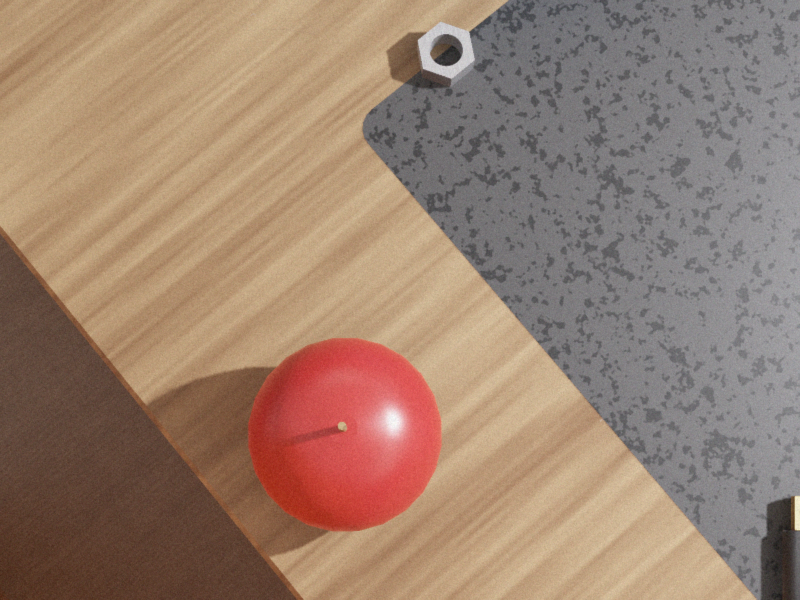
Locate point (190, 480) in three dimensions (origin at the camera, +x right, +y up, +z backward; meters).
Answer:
(-0.174, -0.150, -1.128)

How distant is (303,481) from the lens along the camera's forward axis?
43.0 cm

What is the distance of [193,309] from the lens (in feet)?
1.618

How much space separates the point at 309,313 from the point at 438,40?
0.370 ft

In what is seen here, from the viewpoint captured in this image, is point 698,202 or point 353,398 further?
point 698,202

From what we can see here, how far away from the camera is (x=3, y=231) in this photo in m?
0.497

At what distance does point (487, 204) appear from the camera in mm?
501

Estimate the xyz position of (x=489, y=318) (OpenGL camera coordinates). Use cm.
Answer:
(3.3, -0.7, -49.4)

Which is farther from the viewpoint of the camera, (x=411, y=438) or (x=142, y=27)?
(x=142, y=27)

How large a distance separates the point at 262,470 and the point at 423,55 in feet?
0.542

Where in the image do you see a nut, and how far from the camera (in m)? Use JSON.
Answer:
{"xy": [453, 39], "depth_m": 0.504}

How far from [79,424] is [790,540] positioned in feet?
2.544

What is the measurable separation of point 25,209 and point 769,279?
274 millimetres

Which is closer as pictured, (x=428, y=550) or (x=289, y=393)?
(x=289, y=393)

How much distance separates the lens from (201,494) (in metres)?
1.127

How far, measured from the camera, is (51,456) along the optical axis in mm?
1130

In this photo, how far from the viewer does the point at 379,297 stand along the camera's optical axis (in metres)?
0.495

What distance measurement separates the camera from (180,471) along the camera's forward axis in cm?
112.9
